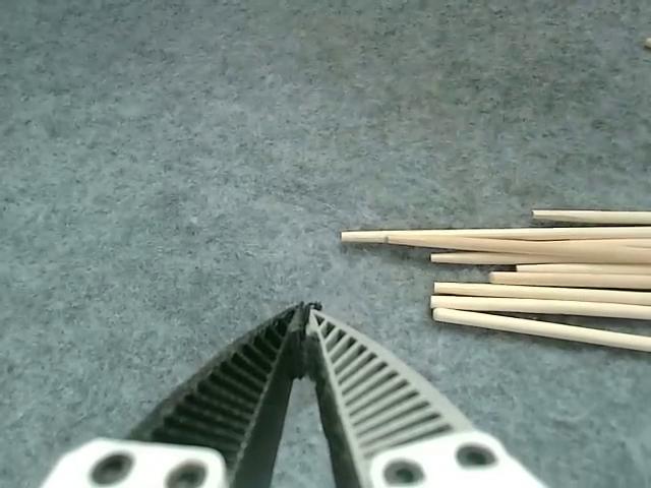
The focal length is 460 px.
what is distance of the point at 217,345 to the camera That's 19.5 centimetres.
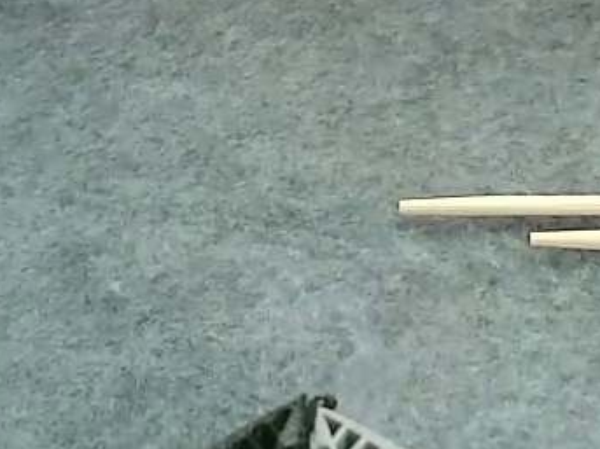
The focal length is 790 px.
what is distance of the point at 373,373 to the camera That's 20.1 centimetres.
